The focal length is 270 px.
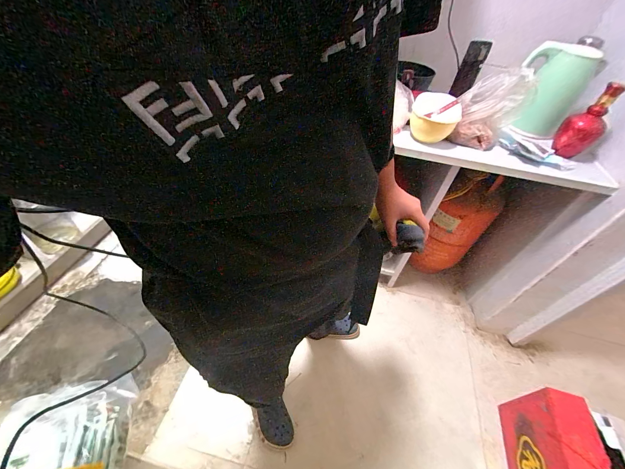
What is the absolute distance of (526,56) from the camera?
913mm

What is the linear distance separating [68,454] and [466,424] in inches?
45.57

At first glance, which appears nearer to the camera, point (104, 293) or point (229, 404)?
point (229, 404)

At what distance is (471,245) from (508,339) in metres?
0.43

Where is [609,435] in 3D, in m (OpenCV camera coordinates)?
(0.824, 0.556, 0.749)

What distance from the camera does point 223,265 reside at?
36.9 centimetres

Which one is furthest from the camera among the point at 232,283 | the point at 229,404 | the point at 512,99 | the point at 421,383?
the point at 421,383

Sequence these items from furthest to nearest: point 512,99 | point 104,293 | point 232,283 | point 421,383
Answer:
point 104,293, point 421,383, point 512,99, point 232,283

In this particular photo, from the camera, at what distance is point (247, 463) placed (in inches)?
34.27

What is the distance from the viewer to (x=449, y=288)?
1.35m

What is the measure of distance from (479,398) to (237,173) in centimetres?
124.2

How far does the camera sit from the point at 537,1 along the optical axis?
93.6 cm

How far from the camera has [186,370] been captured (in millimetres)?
1033

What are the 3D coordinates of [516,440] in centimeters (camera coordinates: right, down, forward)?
(67.0, 67.6, 88.7)

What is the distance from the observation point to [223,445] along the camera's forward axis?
0.88m

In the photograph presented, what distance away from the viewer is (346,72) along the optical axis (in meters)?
0.25

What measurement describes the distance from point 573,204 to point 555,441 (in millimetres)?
705

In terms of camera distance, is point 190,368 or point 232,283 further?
point 190,368

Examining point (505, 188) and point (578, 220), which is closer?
point (578, 220)

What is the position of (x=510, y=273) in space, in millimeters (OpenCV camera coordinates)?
(832, 162, 1132)

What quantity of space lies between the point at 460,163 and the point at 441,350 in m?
0.80

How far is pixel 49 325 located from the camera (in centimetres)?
111.5

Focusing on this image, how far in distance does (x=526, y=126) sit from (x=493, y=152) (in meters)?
0.33
